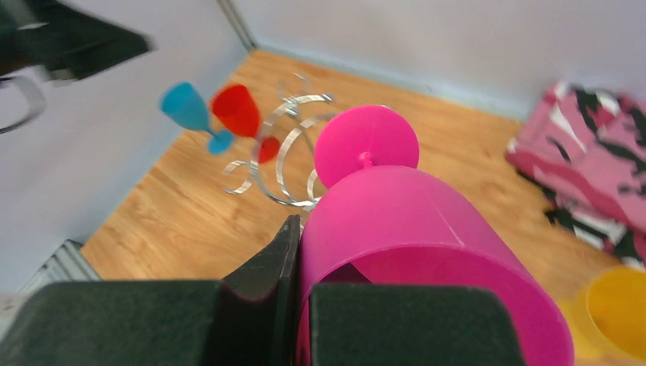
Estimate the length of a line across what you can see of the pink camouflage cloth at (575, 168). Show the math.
Real span ≈ 22.6 cm
Endpoints: (575, 86), (575, 234)
Apparent span = 234 - 86 = 148 px
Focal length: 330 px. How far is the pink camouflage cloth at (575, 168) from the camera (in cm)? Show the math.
Distance from the camera = focal length * real span / apparent span = 330 * 22.6 / 148 = 50.4 cm
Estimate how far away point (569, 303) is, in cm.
44.8
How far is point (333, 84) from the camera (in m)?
0.79
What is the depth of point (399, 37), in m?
0.65
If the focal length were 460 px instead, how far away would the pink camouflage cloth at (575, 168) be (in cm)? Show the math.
Distance from the camera = focal length * real span / apparent span = 460 * 22.6 / 148 = 70.2 cm
